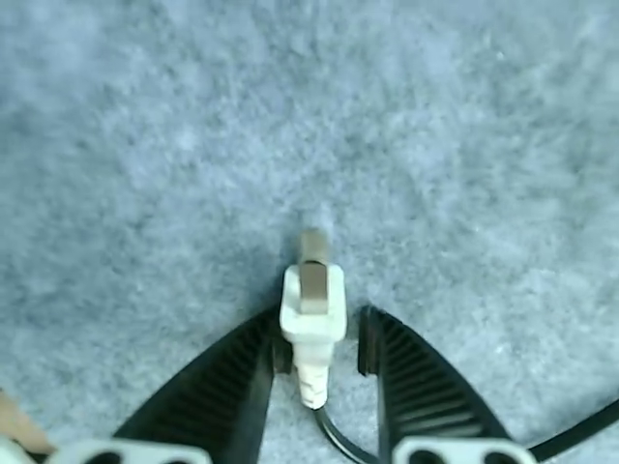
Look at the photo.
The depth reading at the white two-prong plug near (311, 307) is 109 mm.
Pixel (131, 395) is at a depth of 144 mm.
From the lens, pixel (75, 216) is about 121 mm away.
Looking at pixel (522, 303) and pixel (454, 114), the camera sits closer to pixel (454, 114).
